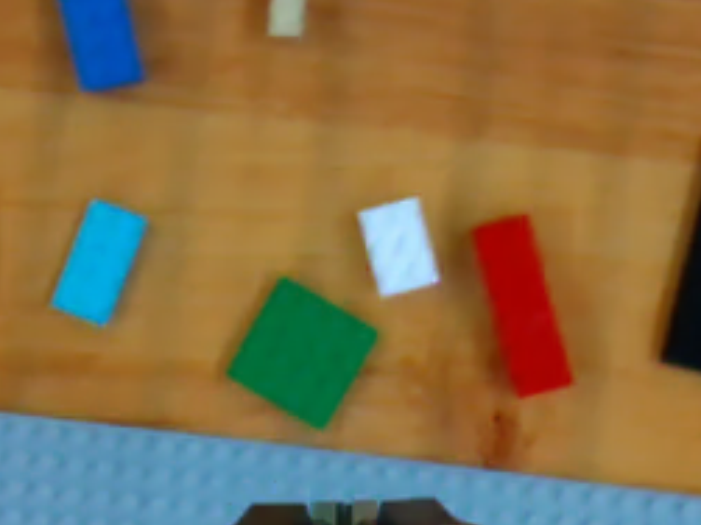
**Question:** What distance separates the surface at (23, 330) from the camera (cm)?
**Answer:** Its depth is about 35.8 centimetres.

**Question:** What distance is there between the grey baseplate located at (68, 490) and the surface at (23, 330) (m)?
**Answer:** Around 0.046 metres, point to point.

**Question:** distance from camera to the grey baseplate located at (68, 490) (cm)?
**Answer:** Depth: 35.6 centimetres.

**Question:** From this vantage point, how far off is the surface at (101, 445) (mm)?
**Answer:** 355 millimetres.

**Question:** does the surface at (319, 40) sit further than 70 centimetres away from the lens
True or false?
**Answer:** False

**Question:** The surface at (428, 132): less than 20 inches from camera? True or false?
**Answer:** True

